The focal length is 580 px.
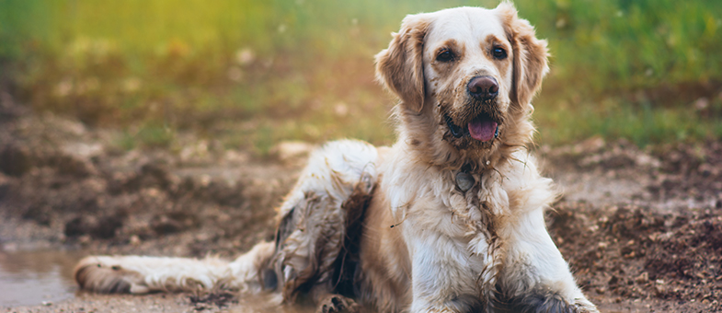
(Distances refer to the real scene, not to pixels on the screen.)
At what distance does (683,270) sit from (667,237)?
311mm

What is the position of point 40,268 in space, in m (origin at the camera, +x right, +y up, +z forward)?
(-2.61, -0.91, 4.71)

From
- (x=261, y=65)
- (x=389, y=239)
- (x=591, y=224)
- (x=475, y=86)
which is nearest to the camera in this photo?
(x=475, y=86)

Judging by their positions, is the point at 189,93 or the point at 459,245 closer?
the point at 459,245

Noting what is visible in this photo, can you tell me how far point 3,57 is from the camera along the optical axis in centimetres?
988

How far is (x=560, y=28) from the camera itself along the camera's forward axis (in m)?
8.05

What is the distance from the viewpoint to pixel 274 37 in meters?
10.1

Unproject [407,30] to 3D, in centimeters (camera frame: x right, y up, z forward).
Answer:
(27, 73, 335)

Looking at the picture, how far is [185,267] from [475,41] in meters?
2.57

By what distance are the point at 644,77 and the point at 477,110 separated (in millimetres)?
5044

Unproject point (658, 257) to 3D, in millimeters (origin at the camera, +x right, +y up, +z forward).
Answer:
(1882, -636, 3658)

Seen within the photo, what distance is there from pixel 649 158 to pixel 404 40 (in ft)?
10.6

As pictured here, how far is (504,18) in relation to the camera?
3238 millimetres

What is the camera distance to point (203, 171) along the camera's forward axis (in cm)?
662

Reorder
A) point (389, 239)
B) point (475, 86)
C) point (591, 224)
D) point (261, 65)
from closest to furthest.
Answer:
point (475, 86)
point (389, 239)
point (591, 224)
point (261, 65)

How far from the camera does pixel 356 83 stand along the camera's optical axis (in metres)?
8.89

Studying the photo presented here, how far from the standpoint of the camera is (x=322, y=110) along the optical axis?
27.5 ft

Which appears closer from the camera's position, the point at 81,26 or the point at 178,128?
the point at 178,128

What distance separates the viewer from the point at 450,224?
2.98 meters

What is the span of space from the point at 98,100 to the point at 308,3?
12.8ft

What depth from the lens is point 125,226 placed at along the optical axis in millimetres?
5668

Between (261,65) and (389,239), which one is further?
(261,65)

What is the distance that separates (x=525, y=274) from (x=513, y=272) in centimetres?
6
